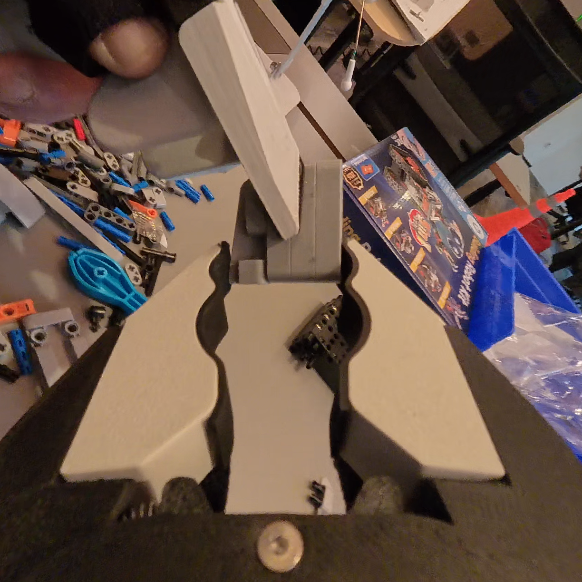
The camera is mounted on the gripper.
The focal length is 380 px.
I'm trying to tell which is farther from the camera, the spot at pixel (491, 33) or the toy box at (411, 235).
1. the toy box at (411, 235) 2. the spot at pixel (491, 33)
2
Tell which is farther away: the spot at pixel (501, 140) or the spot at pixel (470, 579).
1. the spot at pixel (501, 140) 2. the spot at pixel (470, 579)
1
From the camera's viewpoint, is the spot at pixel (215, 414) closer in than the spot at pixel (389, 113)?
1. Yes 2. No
1
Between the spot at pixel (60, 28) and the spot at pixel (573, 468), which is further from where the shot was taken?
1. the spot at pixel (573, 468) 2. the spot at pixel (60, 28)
2
